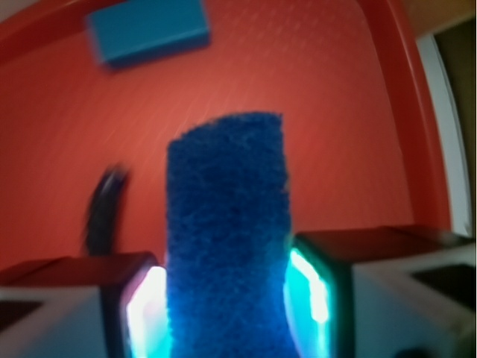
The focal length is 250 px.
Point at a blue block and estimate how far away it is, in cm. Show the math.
Location: (135, 33)
Edge pixels: (94, 42), (204, 13)
Size in pixels = √((204 − 94)² + (42 − 13)²) = 114 px
True size ≈ 6.5 cm
Distance = focal length × true size ÷ size in pixels = 250 × 6.5 ÷ 114 = 14.3 cm
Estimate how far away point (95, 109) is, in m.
0.146
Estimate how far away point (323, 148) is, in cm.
15.9
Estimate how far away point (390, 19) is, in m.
0.138
